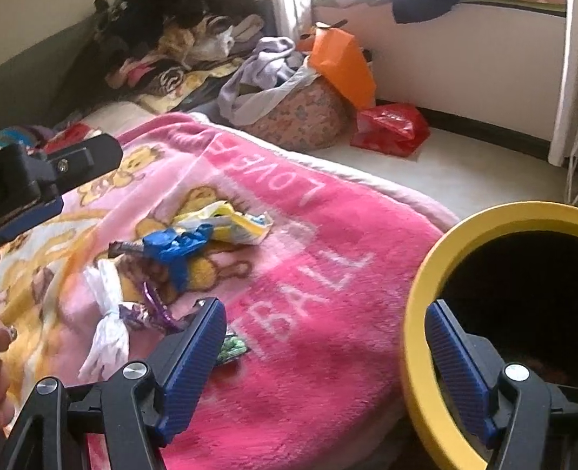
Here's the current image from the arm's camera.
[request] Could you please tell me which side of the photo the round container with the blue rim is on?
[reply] It's on the right, but its rim is yellow.
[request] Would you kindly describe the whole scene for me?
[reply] A pink patterned blanket is spread out with several crumpled, colourful pieces lying on it, and a round, dark-inside container stands to the right. Behind the blanket are a pile of clothes and some orange and red items near a pale wall. Black gripper parts show along the left and bottom edges.
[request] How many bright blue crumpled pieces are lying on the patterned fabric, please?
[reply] Just one.
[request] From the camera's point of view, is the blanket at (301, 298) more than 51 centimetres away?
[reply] No.
